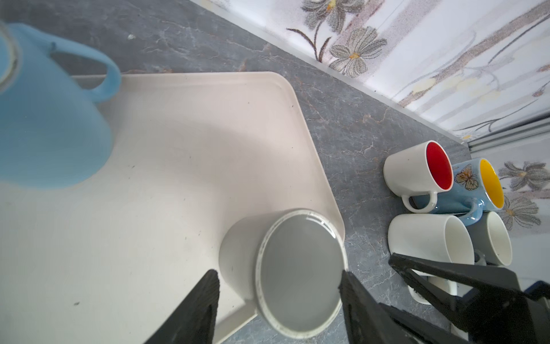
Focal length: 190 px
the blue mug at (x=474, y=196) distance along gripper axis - 19.9cm
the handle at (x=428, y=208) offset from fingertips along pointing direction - 19.6cm
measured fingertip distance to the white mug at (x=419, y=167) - 32.4cm
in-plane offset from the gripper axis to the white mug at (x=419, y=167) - 23.1cm right and 5.2cm down
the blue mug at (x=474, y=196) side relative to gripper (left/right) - Right
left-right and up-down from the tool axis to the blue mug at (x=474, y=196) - 32.1cm right and 9.0cm down
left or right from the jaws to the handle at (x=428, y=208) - Right
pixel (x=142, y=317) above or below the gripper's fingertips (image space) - Below
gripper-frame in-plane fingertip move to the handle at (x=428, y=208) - 25.0cm right and 11.1cm down
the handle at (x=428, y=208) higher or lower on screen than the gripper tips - Higher
